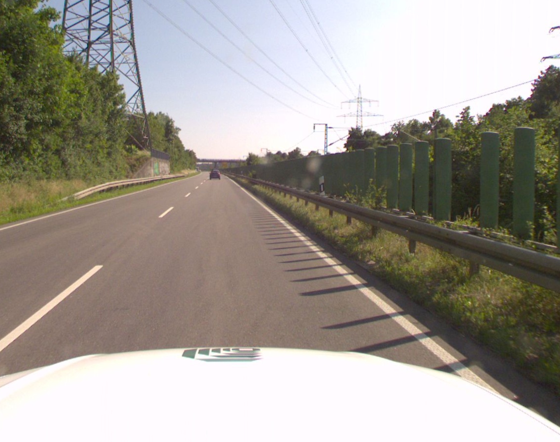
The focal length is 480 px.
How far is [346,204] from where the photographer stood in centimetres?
1122

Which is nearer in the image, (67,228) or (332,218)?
(67,228)

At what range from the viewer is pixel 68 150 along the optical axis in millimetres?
30775

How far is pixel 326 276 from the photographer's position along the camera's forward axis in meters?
7.09

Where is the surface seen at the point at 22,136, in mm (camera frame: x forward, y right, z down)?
(20652, -12142, -3853)

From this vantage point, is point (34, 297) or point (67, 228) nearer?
point (34, 297)

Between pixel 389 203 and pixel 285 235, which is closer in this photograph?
pixel 389 203

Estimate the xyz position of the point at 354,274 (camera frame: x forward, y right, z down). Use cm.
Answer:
(730, 102, 74)

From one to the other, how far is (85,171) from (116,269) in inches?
1169

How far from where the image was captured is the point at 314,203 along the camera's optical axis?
14947mm

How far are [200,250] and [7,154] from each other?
17199 millimetres

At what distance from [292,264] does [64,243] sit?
4.92 m

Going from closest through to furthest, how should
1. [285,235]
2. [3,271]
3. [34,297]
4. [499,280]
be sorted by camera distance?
[34,297], [499,280], [3,271], [285,235]

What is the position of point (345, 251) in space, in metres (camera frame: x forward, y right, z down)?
(9.32, 1.15, 0.54)

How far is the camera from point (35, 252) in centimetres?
856

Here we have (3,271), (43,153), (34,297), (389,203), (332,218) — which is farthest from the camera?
(43,153)

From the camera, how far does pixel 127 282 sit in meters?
6.42

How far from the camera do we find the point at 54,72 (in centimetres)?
2407

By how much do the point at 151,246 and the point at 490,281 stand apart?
5.91 meters

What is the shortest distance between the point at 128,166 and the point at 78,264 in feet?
136

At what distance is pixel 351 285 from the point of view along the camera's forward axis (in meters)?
6.78

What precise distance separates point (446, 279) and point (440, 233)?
0.60 m

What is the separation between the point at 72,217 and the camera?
1484 cm
